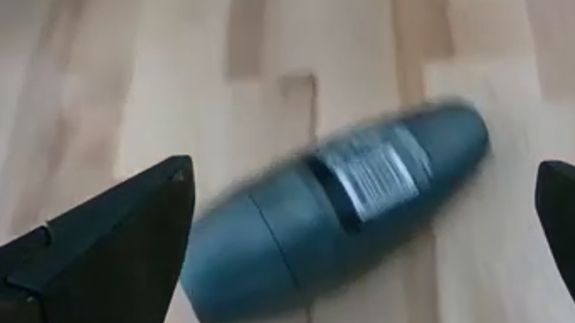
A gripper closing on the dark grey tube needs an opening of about 4.2 centimetres.
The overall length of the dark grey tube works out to 11.0 centimetres.
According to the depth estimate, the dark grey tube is 16.3 centimetres from the camera.
